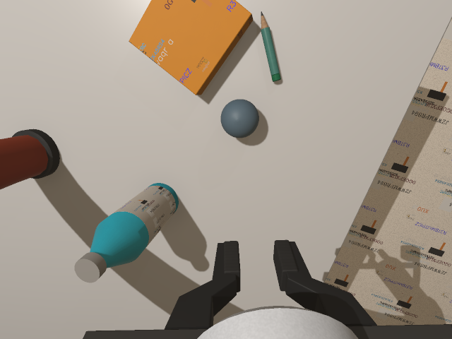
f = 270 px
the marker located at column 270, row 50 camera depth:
382 mm
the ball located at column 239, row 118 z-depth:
371 mm
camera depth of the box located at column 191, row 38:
375 mm
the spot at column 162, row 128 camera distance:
452 mm
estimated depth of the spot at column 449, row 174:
967 mm
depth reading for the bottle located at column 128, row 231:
336 mm
